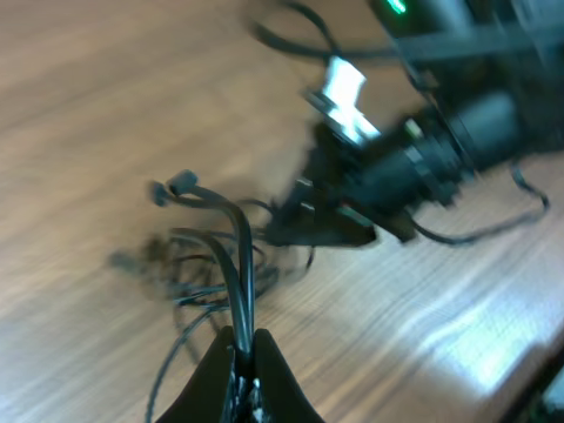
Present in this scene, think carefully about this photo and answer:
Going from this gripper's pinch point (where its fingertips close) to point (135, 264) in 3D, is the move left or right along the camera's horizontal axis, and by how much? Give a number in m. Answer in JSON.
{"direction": "left", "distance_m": 0.124}

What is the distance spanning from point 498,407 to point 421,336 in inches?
3.86

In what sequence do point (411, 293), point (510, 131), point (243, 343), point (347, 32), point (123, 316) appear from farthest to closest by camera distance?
point (347, 32)
point (411, 293)
point (123, 316)
point (510, 131)
point (243, 343)

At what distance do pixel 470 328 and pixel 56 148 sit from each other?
0.452m

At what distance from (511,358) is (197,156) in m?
0.381

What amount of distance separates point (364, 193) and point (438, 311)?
8.93 inches

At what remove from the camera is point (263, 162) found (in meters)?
0.405

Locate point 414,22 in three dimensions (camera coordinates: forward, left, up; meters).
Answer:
(0.198, -0.066, 0.095)

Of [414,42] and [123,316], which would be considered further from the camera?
[123,316]

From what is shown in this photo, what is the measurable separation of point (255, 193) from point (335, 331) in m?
0.156

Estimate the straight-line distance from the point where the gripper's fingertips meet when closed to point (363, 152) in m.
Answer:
0.169

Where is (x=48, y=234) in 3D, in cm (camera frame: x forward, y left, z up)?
(32.4, 21.0, -2.1)

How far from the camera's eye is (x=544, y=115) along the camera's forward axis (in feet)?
0.578

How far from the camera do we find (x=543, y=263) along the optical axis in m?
0.455

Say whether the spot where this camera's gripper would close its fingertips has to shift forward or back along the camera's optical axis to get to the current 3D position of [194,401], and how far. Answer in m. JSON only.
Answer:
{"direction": "back", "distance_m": 0.037}

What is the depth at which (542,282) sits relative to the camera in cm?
44.6

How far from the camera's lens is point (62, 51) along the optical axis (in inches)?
15.25

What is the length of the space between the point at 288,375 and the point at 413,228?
0.756ft

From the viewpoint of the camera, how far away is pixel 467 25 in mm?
189

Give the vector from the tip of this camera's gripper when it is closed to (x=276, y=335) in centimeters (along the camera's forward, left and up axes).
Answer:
(25.5, -0.4, -7.9)

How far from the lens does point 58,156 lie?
350 millimetres

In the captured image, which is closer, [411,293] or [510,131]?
[510,131]

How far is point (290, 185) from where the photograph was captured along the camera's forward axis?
0.405 m

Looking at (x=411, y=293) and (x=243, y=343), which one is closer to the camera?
(x=243, y=343)

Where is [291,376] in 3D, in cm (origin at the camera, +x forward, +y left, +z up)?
(6.9, -0.2, -3.0)

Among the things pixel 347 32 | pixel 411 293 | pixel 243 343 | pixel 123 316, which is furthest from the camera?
pixel 347 32

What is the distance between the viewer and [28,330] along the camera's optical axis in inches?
11.65
